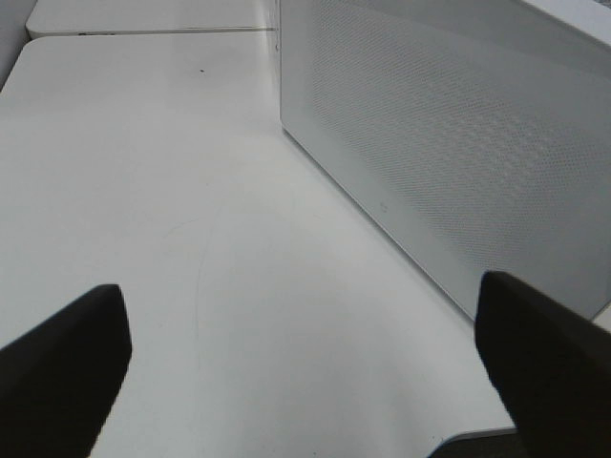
Work out how much farther point <600, 235> lies from the camera than point <535, 422> does. I need it in metres. -> 0.162 meters.
Assess if point <537, 33> is at a larger distance from the camera than point <336, 295>. -> no
What distance is point <160, 188> from the camera at (metres)? -> The depth is 0.504 meters.
From the camera, how far is point <356, 83> (metres)? -> It's about 0.402 meters away.
Depth reading at point <468, 78> (metres)? -> Somewhere near 0.296 meters.
